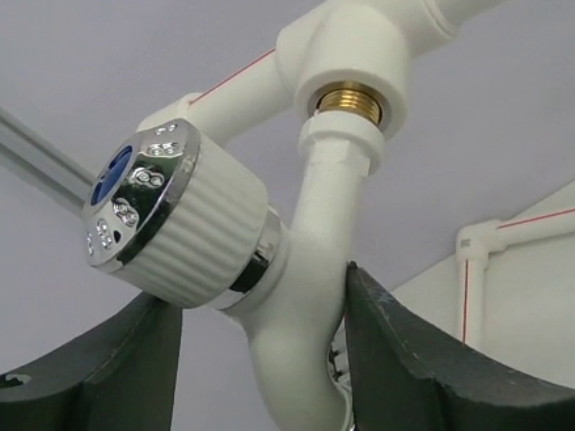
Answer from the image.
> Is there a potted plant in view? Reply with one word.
No
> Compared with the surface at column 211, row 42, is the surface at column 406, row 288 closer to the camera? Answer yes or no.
no
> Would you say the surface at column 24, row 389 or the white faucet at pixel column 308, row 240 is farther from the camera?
white faucet at pixel column 308, row 240
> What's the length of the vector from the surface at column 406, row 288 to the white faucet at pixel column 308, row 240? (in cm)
50.4
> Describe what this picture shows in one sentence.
A white faucet with a ribbed knob and a shiny, blue-centered cap hangs from white piping with red lines, with dark gripper fingers at the bottom edge of the view.
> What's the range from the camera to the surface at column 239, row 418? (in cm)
49.1
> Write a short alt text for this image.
Black gripper fingers near a white faucet attached to white pipes.
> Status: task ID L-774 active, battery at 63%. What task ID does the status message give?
L-774
